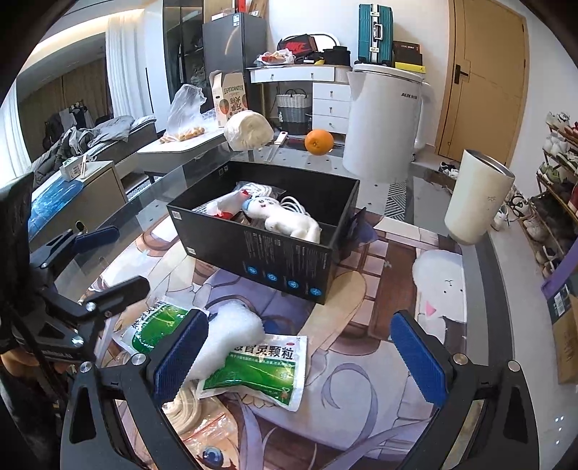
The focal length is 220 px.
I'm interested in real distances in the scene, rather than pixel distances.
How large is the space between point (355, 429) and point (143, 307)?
0.766 feet

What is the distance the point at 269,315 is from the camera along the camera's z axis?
196 millimetres

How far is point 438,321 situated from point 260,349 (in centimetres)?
17.4

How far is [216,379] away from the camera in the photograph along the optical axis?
0.135 meters

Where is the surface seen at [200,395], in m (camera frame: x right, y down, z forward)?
(-0.074, 0.107, 0.127)

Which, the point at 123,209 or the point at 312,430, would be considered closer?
the point at 312,430

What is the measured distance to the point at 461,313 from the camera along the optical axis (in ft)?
0.616

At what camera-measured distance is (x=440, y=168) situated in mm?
1489

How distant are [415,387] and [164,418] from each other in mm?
182

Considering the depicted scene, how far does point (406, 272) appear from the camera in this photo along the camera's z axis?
232 millimetres

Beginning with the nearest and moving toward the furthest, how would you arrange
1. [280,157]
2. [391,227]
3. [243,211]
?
[243,211]
[391,227]
[280,157]

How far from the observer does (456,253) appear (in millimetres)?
252

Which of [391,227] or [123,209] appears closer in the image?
[391,227]

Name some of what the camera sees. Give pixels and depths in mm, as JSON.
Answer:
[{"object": "black box", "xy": [275, 260], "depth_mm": 186}, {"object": "green-and-white sachet", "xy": [260, 369], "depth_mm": 152}, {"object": "white plush doll", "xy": [285, 219], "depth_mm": 204}, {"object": "cream tumbler", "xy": [477, 203], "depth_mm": 215}]

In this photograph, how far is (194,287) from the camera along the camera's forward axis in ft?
0.707

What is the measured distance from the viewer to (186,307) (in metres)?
0.198

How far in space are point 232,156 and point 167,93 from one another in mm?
3039

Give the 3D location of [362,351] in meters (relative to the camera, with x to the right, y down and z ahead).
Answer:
(0.054, 0.085, 0.171)
